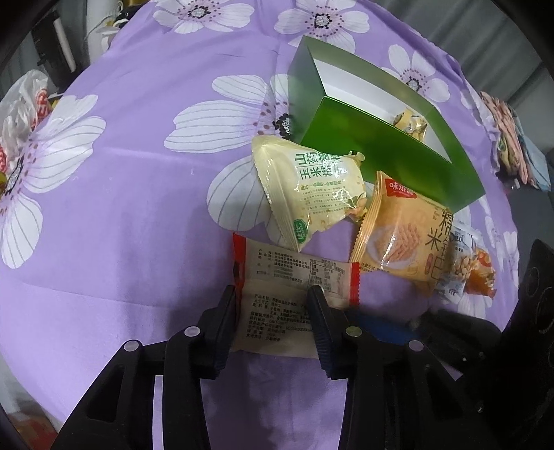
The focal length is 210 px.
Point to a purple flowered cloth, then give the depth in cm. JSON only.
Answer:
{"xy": [121, 207], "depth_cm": 11.5}

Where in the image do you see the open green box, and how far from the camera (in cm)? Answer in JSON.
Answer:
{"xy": [381, 152], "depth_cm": 15.5}

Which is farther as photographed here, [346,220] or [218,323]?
[346,220]

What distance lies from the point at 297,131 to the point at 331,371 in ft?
0.557

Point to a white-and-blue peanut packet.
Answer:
(467,266)

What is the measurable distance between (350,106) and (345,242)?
102mm

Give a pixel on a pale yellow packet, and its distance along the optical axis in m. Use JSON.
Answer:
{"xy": [311, 187], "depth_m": 0.131}

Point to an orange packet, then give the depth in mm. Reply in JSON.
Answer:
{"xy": [398, 239], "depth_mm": 134}

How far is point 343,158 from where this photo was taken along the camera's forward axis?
5.38 inches

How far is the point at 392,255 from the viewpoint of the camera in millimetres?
134

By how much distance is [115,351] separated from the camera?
0.272 feet

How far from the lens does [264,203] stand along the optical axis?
0.151 metres

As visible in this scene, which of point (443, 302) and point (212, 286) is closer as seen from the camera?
point (212, 286)

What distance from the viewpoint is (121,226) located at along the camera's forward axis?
111 millimetres

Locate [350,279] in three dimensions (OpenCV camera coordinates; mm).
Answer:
(53, 30, 141)

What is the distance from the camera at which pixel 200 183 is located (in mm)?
142

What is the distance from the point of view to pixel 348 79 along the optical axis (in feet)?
0.820

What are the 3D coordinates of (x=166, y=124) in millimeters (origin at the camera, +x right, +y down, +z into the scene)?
(-96, -99, 151)

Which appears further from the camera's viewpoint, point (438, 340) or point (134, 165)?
point (134, 165)

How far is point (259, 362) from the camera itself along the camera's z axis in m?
0.106

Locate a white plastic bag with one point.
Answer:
[24, 104]

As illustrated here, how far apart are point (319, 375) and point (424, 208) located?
138 millimetres

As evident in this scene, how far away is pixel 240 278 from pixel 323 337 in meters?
0.058
